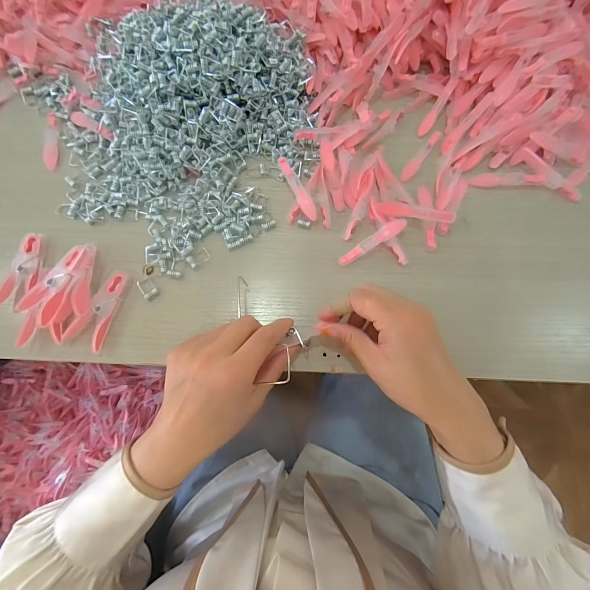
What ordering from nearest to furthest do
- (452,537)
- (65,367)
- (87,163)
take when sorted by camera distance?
1. (452,537)
2. (87,163)
3. (65,367)

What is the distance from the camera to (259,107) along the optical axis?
35.0 centimetres

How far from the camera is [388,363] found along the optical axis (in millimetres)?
234

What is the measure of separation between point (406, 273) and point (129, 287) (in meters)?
0.28

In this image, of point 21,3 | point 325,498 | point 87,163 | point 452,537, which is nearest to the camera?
point 452,537

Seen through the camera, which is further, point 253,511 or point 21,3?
point 21,3

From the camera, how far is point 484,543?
0.796 feet

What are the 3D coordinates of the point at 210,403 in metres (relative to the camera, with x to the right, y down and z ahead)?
(-0.062, 0.080, 0.226)

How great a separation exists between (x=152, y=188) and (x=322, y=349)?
25.0cm

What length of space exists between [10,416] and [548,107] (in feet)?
3.71

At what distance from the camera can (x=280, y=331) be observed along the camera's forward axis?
0.25 metres

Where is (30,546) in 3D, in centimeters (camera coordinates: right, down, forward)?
(-20.2, 19.2, 23.4)

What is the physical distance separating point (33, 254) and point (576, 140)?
61.8 cm

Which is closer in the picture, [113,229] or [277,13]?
[113,229]

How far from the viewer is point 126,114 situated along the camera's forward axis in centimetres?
33.1

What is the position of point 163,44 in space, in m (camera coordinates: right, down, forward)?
(-0.134, -0.255, 0.311)

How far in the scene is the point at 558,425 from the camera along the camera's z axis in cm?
88.6

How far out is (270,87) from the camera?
1.128 ft

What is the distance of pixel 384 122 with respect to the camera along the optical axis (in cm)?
36.4

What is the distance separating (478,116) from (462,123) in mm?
17

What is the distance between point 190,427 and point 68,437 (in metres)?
0.63

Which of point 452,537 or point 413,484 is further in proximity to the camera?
point 413,484

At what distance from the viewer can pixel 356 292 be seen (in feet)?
0.79
